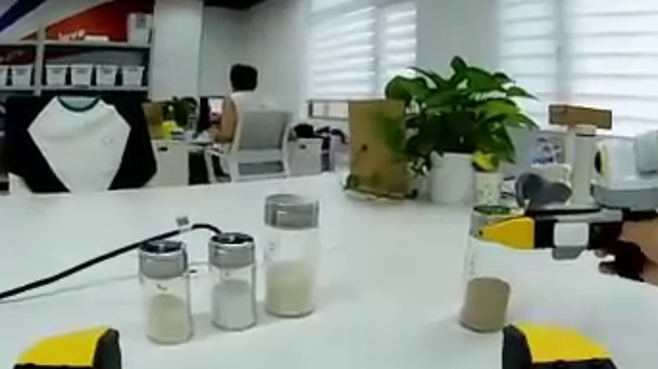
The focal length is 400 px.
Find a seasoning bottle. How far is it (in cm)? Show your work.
Location: (291, 216)
Edges: (266, 255), (316, 255)
Size in the image = 316 - 266 = 50 px
Real size ≈ 5.0 cm
Distance = focal length * real size / size in the image = 400 * 5.0 / 50 = 40.0 cm
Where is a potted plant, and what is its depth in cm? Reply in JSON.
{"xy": [462, 116], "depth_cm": 87.9}
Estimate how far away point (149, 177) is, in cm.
112.1
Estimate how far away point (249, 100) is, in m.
2.75
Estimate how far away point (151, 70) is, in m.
4.74
